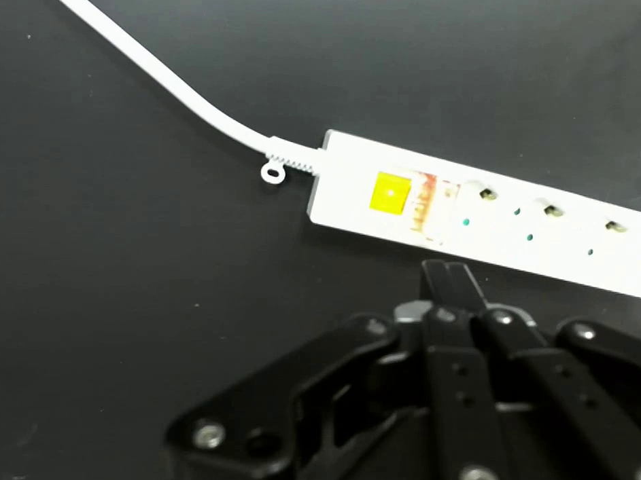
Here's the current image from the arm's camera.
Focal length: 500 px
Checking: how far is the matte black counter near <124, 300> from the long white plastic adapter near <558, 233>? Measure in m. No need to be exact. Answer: 0.26 metres
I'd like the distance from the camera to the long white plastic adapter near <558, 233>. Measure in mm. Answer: 289 millimetres
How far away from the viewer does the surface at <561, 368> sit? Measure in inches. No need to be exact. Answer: 4 inches
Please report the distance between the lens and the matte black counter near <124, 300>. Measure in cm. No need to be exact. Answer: 31 centimetres
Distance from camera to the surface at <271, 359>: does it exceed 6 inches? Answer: yes
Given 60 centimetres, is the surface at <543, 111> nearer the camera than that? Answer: yes
